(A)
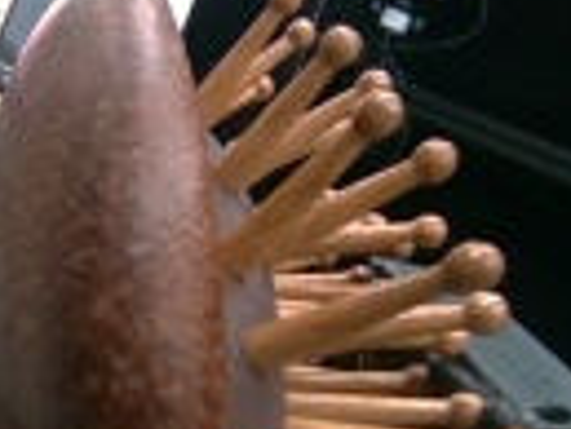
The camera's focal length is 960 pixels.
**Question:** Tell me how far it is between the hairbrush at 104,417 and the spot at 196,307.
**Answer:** ~1.1 cm.

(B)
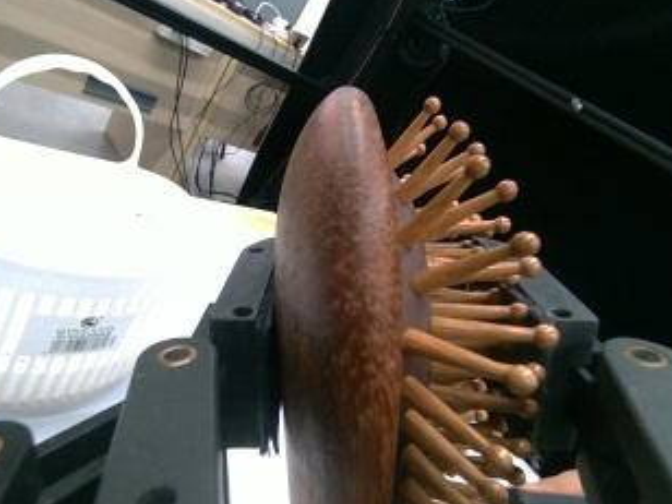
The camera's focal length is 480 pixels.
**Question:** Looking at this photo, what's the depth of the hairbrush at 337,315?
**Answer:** ~6.8 cm.

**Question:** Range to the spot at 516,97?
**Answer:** ~125.8 cm.

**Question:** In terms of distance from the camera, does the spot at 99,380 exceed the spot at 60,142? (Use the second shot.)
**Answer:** Nope.

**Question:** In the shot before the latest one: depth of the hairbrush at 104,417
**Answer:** ~6.7 cm.

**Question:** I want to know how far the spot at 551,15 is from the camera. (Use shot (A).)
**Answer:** ~148.2 cm.

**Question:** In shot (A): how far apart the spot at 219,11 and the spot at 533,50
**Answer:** ~45.1 cm.

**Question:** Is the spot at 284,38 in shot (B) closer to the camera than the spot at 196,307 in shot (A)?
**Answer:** Nope.

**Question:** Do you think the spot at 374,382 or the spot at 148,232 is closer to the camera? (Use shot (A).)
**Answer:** The spot at 148,232.

